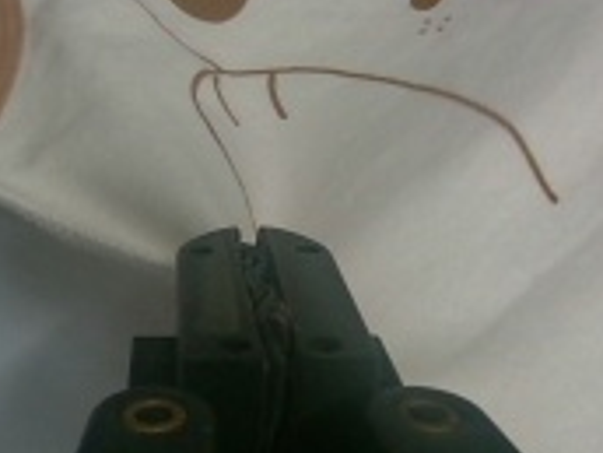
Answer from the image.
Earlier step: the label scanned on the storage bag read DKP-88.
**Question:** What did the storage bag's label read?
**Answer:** The storage bag's label read DKP-88.

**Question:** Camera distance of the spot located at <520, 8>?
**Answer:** Approx. 195 mm.

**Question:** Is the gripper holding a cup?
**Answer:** No, no cup is visible.

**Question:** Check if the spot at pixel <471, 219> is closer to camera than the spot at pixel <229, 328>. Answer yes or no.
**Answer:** No.

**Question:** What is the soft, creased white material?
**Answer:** Fabric

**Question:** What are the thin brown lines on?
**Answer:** The thin brown lines are on the white fabric.

